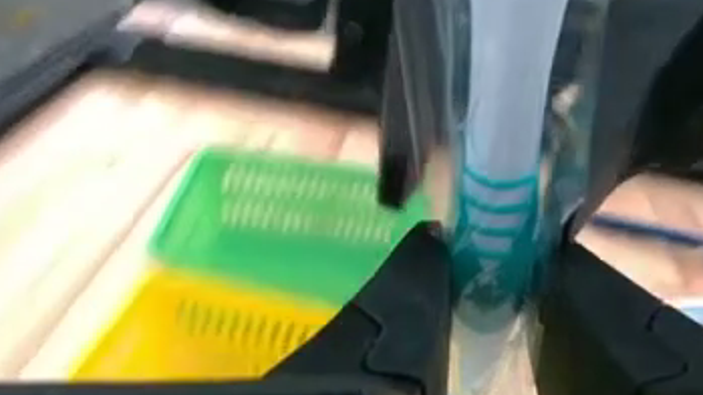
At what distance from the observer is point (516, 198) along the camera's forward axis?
0.295 ft

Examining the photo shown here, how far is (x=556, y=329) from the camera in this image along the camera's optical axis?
0.262ft

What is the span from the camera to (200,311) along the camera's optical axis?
0.343 m

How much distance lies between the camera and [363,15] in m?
0.155

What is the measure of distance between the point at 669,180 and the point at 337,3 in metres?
0.540

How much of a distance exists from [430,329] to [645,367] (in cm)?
2.2

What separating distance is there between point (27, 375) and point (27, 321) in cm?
3.8

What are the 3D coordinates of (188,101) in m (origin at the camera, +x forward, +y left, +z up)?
(0.613, 0.147, 0.089)

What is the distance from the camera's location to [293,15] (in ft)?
0.616

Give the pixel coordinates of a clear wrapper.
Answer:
(494,21)

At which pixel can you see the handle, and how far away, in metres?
(488, 230), 0.092 metres

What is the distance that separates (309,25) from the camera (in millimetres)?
189

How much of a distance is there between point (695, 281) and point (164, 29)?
570 mm

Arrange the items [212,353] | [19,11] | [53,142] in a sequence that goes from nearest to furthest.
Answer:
1. [212,353]
2. [53,142]
3. [19,11]

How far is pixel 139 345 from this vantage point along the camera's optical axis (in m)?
0.334

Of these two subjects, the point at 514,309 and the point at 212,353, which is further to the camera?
the point at 212,353

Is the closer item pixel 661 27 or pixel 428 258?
pixel 428 258

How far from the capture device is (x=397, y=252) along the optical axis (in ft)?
0.309

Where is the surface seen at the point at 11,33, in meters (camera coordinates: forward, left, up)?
(2.698, 1.338, 0.656)
